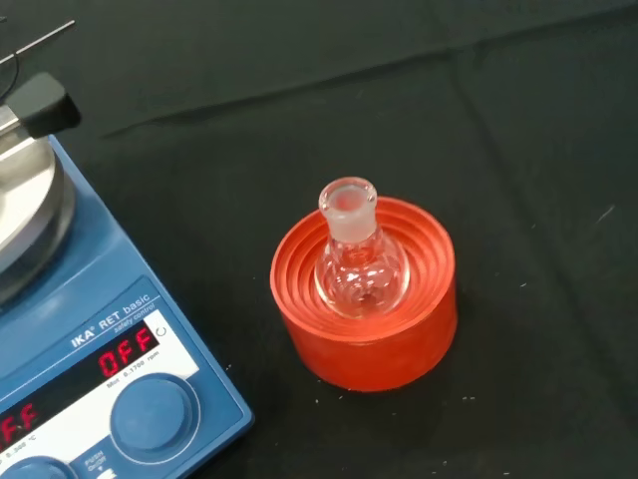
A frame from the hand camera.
What is the distance between the camera and the point at x=611, y=216 in centimetres?
35.9 cm
please estimate depth for the blue hotplate stirrer @ x=75, y=349
Give it in centimetres.
30.3 cm
Depth to the point at x=217, y=129, please. Give it in centimetres.
48.7 cm
